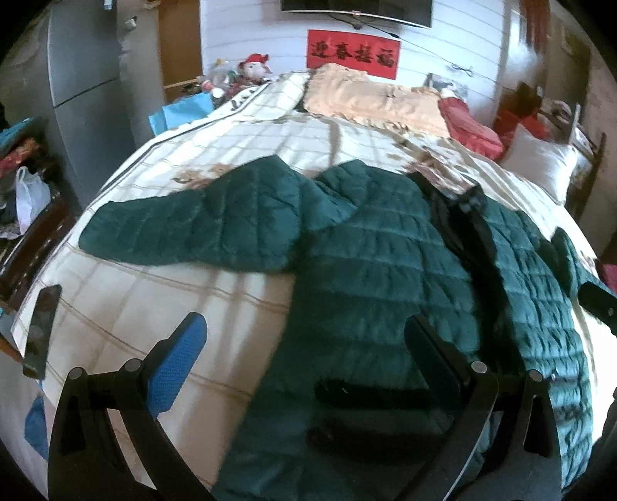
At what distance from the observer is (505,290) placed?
0.717 ft

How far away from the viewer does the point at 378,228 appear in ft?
0.923

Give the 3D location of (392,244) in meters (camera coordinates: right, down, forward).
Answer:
(0.101, -0.008, 0.262)

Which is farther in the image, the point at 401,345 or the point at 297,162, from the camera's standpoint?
the point at 297,162

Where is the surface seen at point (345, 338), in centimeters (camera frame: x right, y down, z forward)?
(3.4, 7.2, 18.8)

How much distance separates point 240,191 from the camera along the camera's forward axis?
0.939 ft

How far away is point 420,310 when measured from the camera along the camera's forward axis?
0.665 feet

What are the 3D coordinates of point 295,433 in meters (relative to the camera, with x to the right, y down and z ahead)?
(-0.007, 0.130, 0.134)

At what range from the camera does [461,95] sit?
886mm

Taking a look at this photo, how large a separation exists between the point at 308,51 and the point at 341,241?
1.260 metres

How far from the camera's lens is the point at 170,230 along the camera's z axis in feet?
0.901

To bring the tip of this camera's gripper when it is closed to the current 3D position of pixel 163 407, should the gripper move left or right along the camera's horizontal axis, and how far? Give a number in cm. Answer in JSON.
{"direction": "left", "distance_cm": 5.0}

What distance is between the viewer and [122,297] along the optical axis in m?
0.232

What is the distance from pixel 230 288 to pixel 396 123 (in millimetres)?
960

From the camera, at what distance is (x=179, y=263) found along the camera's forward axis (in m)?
0.274

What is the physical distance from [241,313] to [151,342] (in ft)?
0.353

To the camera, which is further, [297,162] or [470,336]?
[297,162]

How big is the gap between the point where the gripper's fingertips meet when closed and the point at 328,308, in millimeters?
81

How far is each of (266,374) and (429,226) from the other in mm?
271

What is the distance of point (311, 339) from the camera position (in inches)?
7.38

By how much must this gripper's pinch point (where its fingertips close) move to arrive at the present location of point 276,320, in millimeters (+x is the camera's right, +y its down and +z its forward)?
(-28, 33, 98)

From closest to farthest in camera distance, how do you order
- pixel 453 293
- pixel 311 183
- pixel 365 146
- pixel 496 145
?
pixel 453 293, pixel 311 183, pixel 365 146, pixel 496 145

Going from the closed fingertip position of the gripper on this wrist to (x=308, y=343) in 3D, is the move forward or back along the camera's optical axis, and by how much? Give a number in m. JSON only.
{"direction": "forward", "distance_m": 0.054}

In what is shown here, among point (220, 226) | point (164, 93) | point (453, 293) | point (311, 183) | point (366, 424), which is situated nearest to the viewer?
point (366, 424)

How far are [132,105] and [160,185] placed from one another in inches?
61.90

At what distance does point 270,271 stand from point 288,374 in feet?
0.406

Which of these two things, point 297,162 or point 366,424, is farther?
point 297,162
